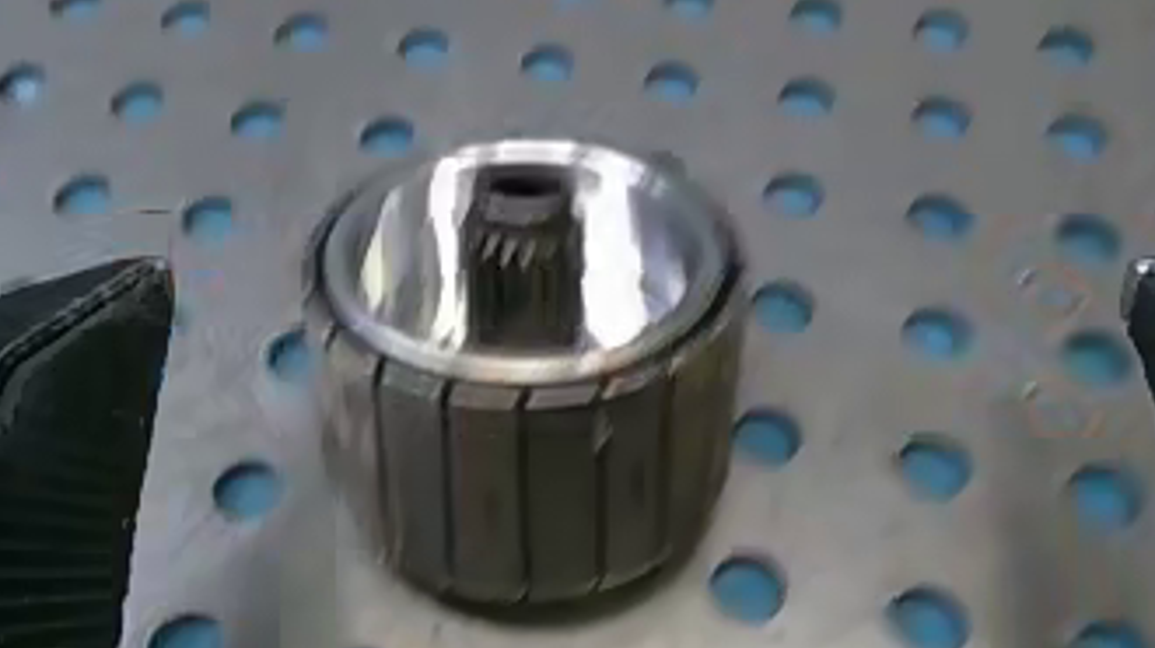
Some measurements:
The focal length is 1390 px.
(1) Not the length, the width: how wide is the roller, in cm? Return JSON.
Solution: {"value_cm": 3.3}
